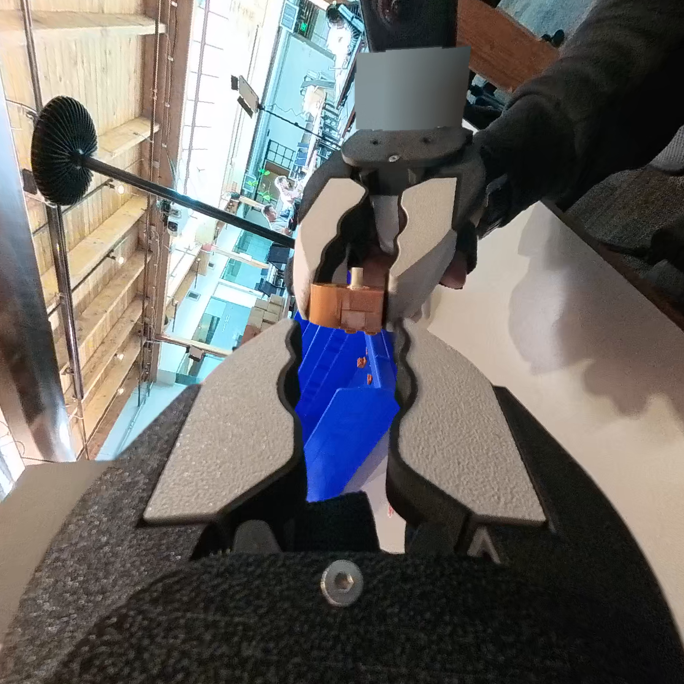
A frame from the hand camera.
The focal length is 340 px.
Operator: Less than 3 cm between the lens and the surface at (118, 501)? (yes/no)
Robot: No
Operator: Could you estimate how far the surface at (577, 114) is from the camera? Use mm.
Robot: About 247 mm
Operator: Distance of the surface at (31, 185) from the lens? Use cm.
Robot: About 324.7 cm
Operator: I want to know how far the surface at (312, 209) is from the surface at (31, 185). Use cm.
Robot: About 440.1 cm
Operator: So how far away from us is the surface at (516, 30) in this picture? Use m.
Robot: About 1.266 m
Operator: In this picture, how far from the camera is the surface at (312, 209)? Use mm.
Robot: About 184 mm
